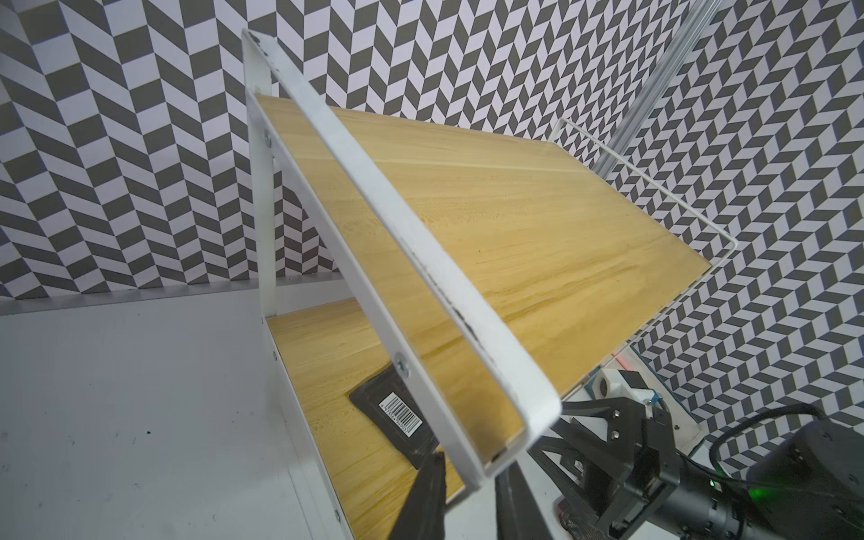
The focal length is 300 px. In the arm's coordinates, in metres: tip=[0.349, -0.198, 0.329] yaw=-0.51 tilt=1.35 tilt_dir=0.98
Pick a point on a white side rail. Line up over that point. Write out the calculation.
White side rail: pixel (529, 390)
Going straight down, the gripper lands at: (448, 451)
Offset right in the image: about 0.005 m
Offset up in the image: about -0.002 m
Image right, in the arm's axes = (cos(yaw), sin(yaw)) = (cos(-0.51), sin(-0.51)) = (0.873, -0.488)
Image up, in the arm's axes = (-sin(yaw), cos(yaw)) = (0.488, 0.873)
Move = offset right * image right + offset up * image up = 0.005 * (0.873, -0.488) + (-0.002) * (0.488, 0.873) = (0.003, -0.004) m
Target = tip + move = (0.349, -0.198) + (0.003, -0.004) = (0.352, -0.202) m
Distance to move = sqrt(0.003^2 + (-0.004)^2) = 0.005 m
Lined up to begin with (within 0.02 m)? 0.005 < 0.02, so yes
